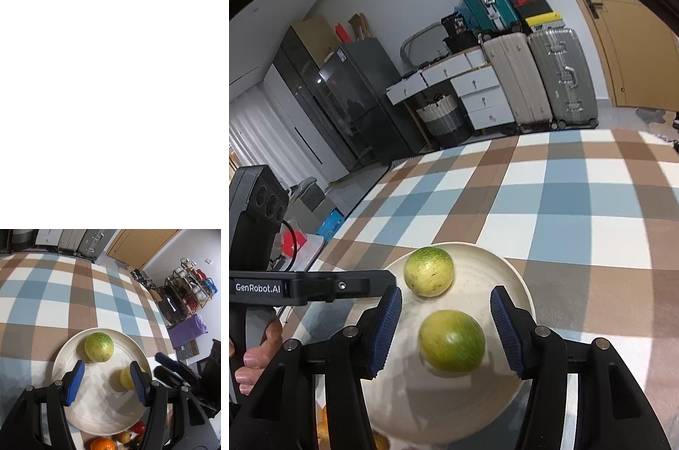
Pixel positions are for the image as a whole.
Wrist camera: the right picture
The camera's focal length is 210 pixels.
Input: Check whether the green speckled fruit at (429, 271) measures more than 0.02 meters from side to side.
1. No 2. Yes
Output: 2
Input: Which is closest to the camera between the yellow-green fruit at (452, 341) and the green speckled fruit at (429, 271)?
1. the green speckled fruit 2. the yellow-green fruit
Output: 2
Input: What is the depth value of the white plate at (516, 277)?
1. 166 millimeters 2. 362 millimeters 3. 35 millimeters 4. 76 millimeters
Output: 1
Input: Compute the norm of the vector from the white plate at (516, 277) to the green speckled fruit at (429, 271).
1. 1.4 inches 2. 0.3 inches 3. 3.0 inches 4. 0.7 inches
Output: 3
